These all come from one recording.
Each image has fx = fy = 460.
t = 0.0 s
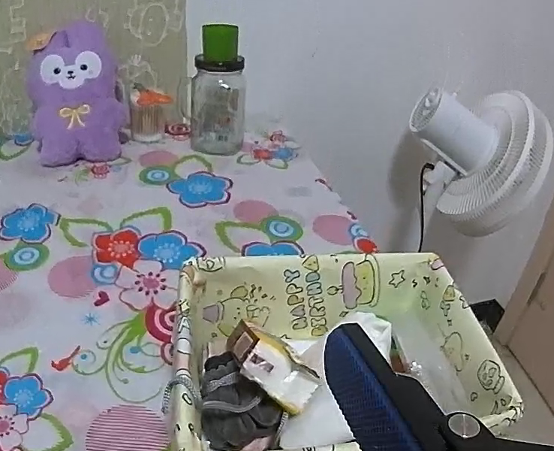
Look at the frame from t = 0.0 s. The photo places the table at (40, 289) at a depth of 402 millimetres.
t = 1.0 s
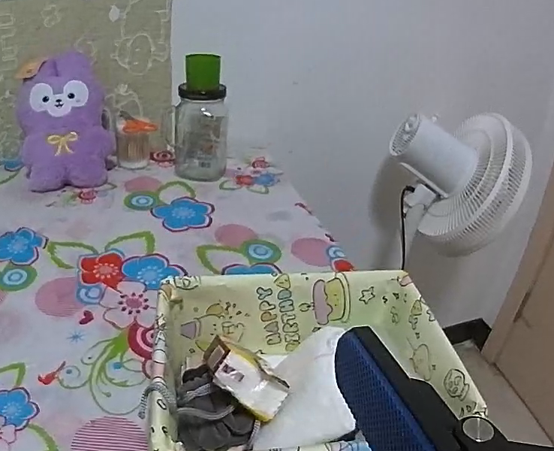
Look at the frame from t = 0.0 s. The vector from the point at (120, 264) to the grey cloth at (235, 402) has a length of 231 millimetres.
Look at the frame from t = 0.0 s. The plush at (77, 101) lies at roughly 595 millimetres from the camera.
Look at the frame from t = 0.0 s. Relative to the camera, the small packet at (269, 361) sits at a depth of 255 millimetres.
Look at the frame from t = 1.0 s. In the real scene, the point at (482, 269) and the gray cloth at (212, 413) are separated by 1237 millimetres, point to point.
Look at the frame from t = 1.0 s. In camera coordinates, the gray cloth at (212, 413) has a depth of 274 millimetres.
